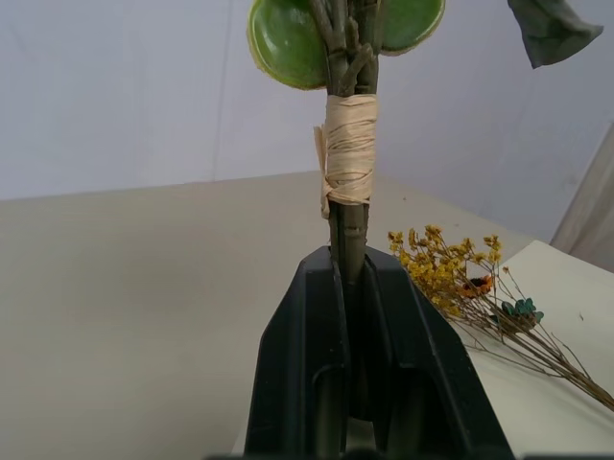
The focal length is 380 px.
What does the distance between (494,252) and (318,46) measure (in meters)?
0.31

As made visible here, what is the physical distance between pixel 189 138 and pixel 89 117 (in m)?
0.13

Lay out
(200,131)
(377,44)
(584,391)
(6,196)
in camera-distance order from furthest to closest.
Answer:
(200,131) > (6,196) > (584,391) > (377,44)

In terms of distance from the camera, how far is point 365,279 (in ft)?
0.27

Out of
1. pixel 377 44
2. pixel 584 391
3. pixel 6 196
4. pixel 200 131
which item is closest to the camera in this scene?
pixel 377 44

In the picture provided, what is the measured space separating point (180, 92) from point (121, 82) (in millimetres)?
77

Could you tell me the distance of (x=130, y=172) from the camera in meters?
0.50

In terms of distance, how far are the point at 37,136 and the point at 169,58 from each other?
17.8cm

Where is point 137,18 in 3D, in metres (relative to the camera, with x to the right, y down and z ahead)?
(-0.196, -0.247, 0.429)

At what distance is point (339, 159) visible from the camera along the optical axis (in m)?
0.08

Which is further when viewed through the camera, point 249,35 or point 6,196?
point 6,196

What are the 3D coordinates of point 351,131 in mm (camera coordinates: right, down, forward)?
(9, -21, 77)

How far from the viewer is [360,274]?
83mm

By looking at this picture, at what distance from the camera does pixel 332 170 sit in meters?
0.08

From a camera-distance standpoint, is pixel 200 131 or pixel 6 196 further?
pixel 200 131

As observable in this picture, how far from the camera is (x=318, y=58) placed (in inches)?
3.16

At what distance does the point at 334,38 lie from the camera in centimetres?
7.6

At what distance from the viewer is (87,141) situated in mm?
446

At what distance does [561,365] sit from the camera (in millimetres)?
325

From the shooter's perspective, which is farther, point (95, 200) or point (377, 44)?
point (95, 200)

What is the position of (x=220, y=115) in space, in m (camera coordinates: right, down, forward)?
(-0.129, -0.173, 0.554)

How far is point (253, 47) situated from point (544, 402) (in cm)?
34.7
